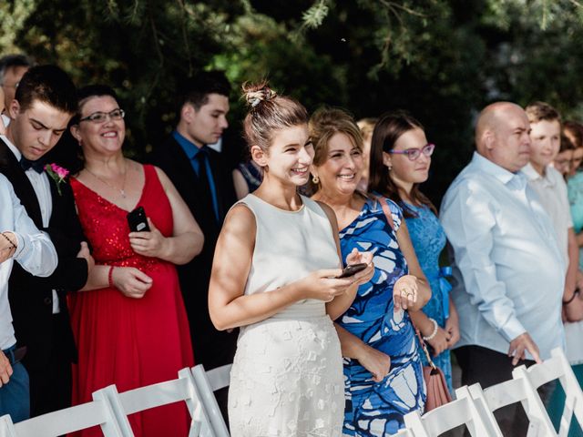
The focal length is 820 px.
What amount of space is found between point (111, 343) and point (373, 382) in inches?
50.4

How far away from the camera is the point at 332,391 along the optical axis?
3.02 metres

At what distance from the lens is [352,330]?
146 inches

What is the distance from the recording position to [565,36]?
36.6ft

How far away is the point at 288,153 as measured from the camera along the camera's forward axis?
10.3 ft

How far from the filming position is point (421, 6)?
214 inches

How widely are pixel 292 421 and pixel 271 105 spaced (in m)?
1.20

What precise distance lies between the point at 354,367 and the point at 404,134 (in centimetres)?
131

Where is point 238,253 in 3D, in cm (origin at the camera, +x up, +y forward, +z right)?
(-13, 297, -19)

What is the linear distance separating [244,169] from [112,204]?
1.16 m

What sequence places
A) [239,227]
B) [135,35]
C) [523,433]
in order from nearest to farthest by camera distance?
[239,227] → [523,433] → [135,35]

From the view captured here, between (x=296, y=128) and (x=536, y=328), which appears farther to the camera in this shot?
(x=536, y=328)

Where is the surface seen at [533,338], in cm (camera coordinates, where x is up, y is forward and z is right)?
(-67, 456, 135)

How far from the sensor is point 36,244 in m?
3.22

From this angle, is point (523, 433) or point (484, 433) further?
point (523, 433)

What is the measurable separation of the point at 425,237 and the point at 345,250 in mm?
706

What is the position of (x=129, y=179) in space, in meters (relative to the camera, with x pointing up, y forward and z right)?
(0.20, 4.16, -0.82)

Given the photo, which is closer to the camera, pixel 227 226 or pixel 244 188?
pixel 227 226

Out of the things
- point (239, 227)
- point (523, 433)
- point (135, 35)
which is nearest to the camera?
point (239, 227)

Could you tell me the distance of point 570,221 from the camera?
5.38m

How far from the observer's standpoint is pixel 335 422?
304 cm

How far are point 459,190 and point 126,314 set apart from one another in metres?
1.95

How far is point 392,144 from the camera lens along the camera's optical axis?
4301 mm
